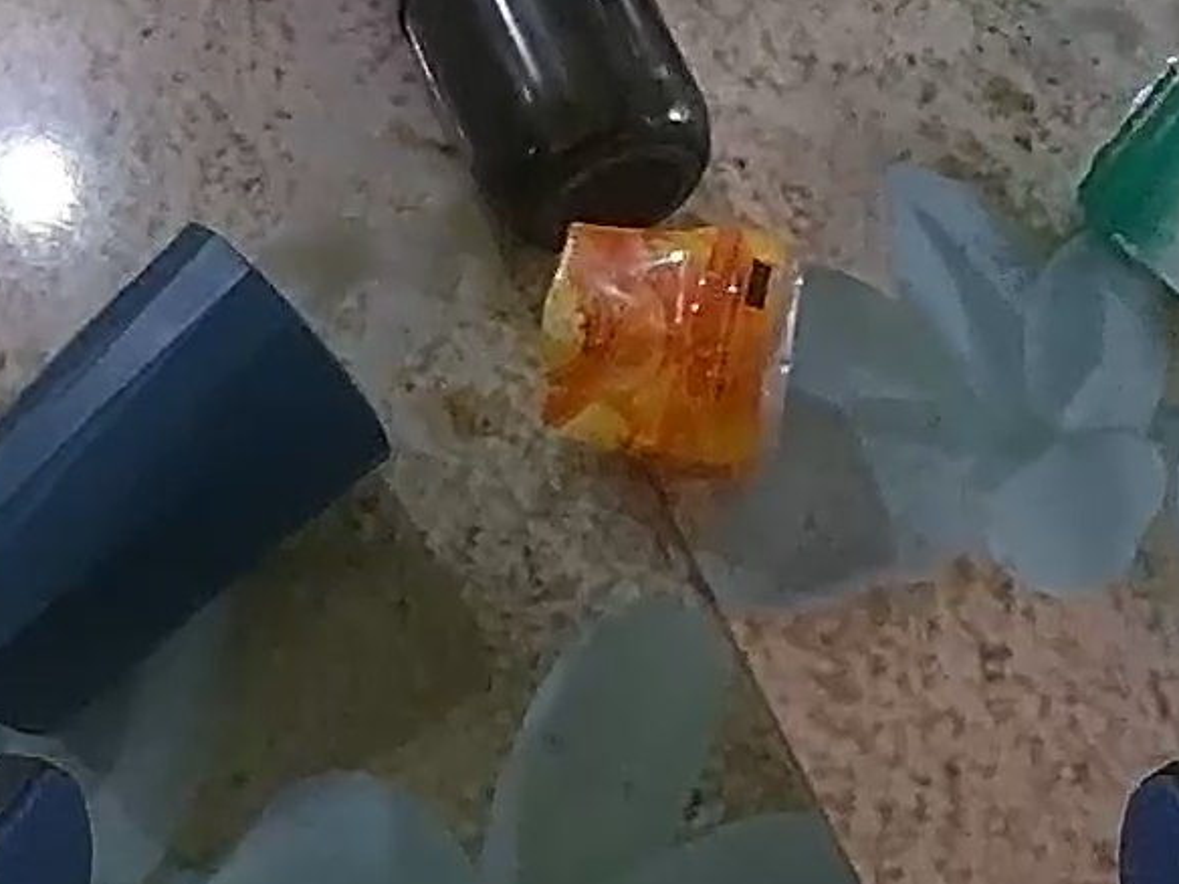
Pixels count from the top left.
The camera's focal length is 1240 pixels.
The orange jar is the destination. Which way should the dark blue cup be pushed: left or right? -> Right.
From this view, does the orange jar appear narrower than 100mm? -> Yep.
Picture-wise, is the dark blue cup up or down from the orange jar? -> Down.
